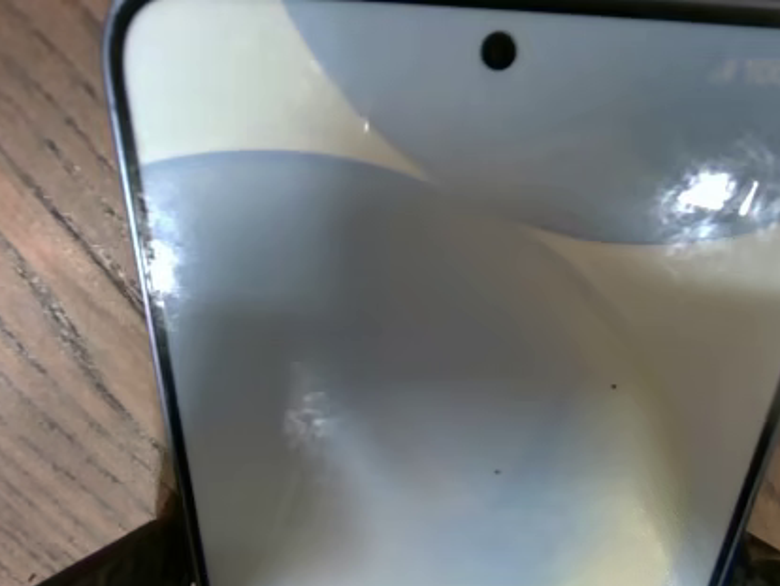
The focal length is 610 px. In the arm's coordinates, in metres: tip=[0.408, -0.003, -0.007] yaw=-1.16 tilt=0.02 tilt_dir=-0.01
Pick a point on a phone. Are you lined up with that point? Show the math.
Phone: pixel (494, 206)
Where the gripper would land: (445, 556)
Error right in the image ~ 0.005 m
Error up in the image ~ 0.056 m
Image right, in the arm's axes = (cos(yaw), sin(yaw)) = (cos(-1.16), sin(-1.16)) = (0.399, -0.917)
Image up, in the arm's axes = (-sin(yaw), cos(yaw)) = (0.917, 0.399)
Move = error right * image right + error up * image up = 0.005 * (0.399, -0.917) + 0.056 * (0.917, 0.399) = (0.053, 0.018) m
Goal = tip + move = (0.408, -0.003) + (0.053, 0.018) = (0.461, 0.015) m
Distance to move = sqrt(0.053**2 + 0.018**2) = 0.056 m
Lined up (within 0.02 m)? 0.056 >= 0.02, so no
